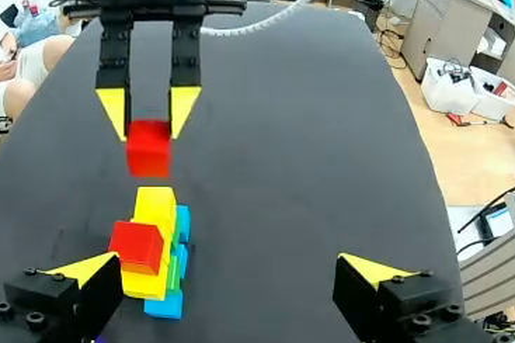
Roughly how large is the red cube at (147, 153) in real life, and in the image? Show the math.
Actual size ≈ 4.1 cm
Opposite edges: (146, 175), (149, 121)
Apparent size = √((149 − 146)² + (175 − 121)²) = 54 px
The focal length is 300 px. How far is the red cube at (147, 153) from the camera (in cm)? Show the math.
Distance = focal length × actual size ÷ apparent size = 300 × 4.1 ÷ 54 = 22.8 cm
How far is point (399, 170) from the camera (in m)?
0.364
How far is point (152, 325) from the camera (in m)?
0.250
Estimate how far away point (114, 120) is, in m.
0.197
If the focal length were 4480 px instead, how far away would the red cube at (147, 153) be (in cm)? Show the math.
Distance = focal length × actual size ÷ apparent size = 4480 × 4.1 ÷ 54 = 340.1 cm
